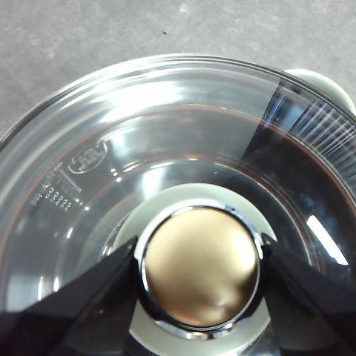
[request] Compute the depth of pixel column 38, row 33 in camera coordinates. Answer in a sentence.
[reply] Relative to the camera, pixel column 38, row 33 sits at a depth of 37.8 centimetres.
[request] does the camera sit more than 5 centimetres from the knob near column 200, row 267
[reply] Yes.
[request] If you stretched a string from pixel column 38, row 33 straight to the knob near column 200, row 267, how long would it be? Answer in a sentence.
[reply] From pixel column 38, row 33 to the knob near column 200, row 267 it is 36.1 centimetres.
[request] Distance of pixel column 297, row 269 relative to pixel column 350, row 264? Answer in a sentence.
[reply] Between pixel column 350, row 264 and pixel column 297, row 269, the distance is 11.7 centimetres.
[request] between pixel column 297, row 269 and pixel column 84, row 81 which is further from camera
Answer in a sentence.
[reply] In terms of distance to the camera, between pixel column 297, row 269 and pixel column 84, row 81 the larger belongs to pixel column 84, row 81.
[request] Between pixel column 286, row 207 and pixel column 345, row 72, which is nearer the lens? Answer in a sentence.
[reply] Of pixel column 286, row 207 and pixel column 345, row 72, the one nearer the lens is pixel column 286, row 207.
